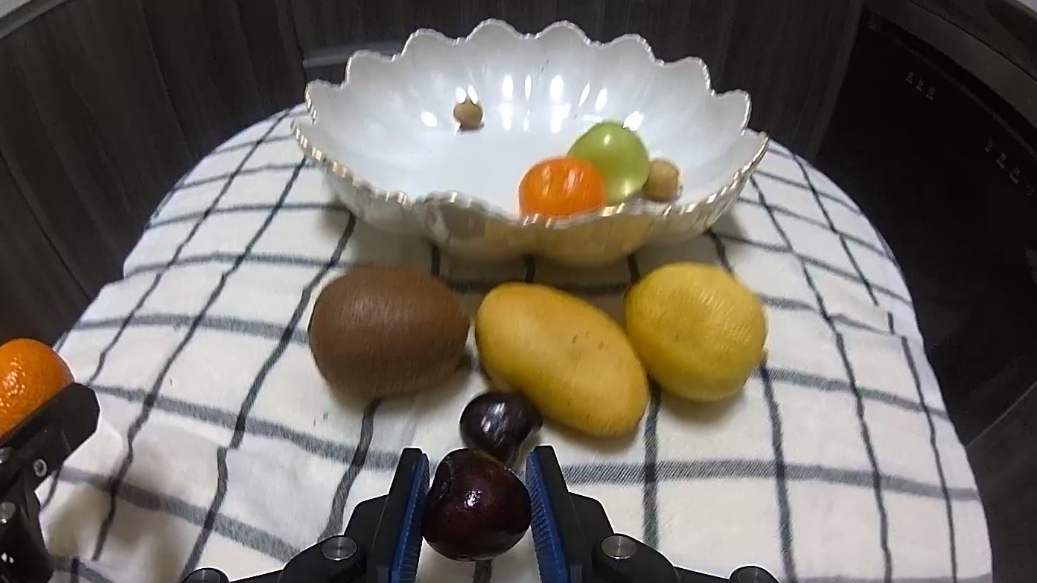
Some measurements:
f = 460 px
Let's figure out how wide the kiwi at pixel 388,329 is.
[A] 6 cm [B] 3 cm
=> A
What depth would a depth sensor at the camera report for the small tangerine at pixel 559,188?
[A] 37 cm [B] 12 cm [C] 21 cm [D] 64 cm
=> C
depth of the mango at pixel 559,367
[A] 27 cm [B] 16 cm [C] 44 cm
=> B
When you look at this photo, can you tell me which of the two, the green fruit at pixel 610,159 or the lemon at pixel 694,330, is positioned farther away from the camera that took it?
[A] the green fruit [B] the lemon
=> A
Which lies at a shorter distance from the camera: the kiwi at pixel 388,329 or the dark cherry at pixel 476,514?
[A] the kiwi [B] the dark cherry
=> B
